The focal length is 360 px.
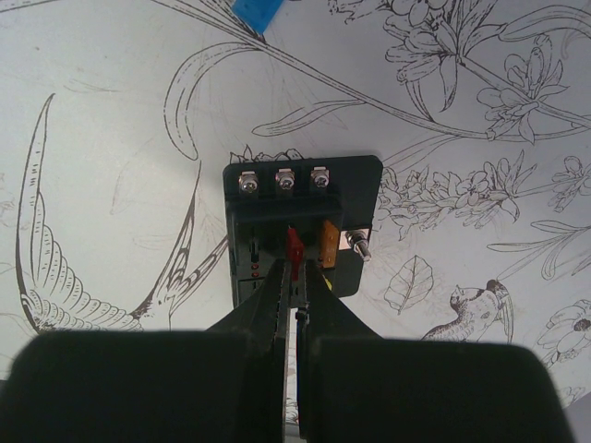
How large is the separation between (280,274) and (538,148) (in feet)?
0.51

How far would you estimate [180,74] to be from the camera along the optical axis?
12.6 centimetres

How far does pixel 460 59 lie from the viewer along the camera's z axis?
147mm

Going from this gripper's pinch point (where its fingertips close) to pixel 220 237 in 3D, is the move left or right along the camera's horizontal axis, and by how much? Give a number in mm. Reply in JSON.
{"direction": "left", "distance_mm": 31}

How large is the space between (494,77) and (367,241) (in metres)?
0.09

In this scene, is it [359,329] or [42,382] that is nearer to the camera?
[42,382]

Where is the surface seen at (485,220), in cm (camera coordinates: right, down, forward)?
(10.7, -0.2, 20.7)

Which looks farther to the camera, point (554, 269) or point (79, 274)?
point (554, 269)

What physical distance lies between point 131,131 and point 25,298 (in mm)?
97

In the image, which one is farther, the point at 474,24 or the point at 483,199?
the point at 483,199

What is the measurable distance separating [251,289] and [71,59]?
4.30 inches

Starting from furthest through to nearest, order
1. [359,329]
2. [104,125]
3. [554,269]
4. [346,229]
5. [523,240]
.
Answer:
[554,269] > [523,240] > [346,229] > [104,125] > [359,329]

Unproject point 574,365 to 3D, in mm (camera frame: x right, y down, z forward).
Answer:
(280, 143, 363)

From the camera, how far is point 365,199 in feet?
0.56

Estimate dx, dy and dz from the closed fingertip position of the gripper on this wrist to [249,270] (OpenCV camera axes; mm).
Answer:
(-15, 3, 9)

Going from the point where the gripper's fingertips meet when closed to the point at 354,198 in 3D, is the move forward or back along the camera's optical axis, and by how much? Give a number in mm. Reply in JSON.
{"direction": "forward", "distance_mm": 20}

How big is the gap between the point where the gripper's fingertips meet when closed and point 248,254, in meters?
0.02

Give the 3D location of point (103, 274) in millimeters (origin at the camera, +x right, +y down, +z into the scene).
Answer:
(-89, 23, 165)

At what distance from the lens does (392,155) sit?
166 mm

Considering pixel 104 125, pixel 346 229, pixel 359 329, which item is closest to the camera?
pixel 359 329

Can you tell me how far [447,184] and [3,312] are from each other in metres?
0.22

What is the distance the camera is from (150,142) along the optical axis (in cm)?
13.6

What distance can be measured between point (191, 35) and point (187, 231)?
0.08 metres

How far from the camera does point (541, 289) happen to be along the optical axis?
0.869 ft

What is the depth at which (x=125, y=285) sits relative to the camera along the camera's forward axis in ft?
0.56

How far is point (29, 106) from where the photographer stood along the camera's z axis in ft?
0.39

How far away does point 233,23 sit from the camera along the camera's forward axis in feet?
0.40
